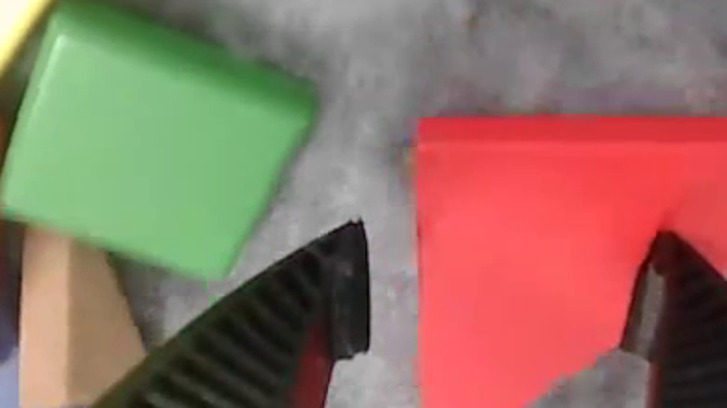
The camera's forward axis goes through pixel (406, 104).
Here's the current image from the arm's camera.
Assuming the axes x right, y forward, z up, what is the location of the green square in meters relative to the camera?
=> (-0.034, 0.114, -0.004)
